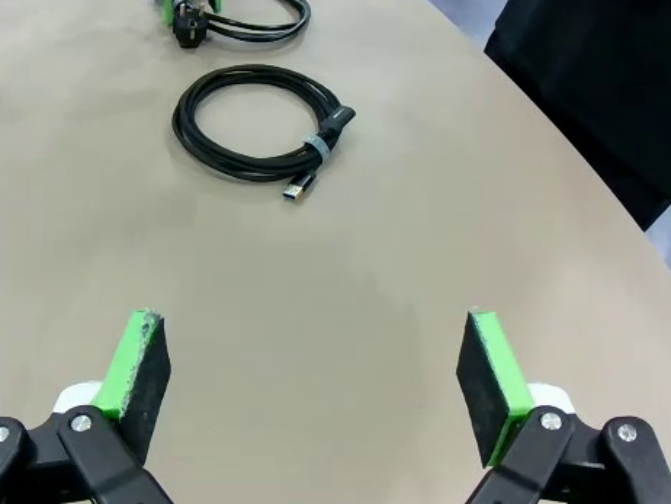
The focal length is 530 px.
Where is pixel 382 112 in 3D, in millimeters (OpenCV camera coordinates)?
(47, -134, 494)

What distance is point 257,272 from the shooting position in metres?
0.360

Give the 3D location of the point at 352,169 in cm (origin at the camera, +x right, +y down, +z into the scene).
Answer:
(1.5, -7.0, 44.0)

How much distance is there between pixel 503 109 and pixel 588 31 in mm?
170

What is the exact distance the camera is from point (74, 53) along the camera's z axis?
466 mm

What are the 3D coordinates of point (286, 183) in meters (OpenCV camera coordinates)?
(-0.039, -0.054, 0.415)

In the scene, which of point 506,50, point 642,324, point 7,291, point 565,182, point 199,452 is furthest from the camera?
point 506,50

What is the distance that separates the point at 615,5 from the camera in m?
0.510

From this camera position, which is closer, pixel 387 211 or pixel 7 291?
pixel 7 291

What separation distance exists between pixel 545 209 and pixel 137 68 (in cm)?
41.3

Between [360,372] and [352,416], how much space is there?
31mm

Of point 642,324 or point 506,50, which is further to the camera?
point 506,50

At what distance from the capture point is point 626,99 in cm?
55.6

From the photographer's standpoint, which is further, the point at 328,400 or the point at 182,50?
the point at 182,50

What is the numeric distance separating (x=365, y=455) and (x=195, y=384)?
111mm

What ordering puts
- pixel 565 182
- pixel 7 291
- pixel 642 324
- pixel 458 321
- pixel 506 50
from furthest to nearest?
1. pixel 506 50
2. pixel 565 182
3. pixel 642 324
4. pixel 458 321
5. pixel 7 291

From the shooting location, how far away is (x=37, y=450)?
85 mm

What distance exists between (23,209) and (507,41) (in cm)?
64.4

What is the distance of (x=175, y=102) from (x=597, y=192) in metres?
0.429

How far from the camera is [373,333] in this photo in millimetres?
352

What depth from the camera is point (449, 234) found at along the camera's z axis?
0.419 meters

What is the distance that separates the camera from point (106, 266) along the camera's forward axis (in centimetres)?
33.6

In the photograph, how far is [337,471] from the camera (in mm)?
291
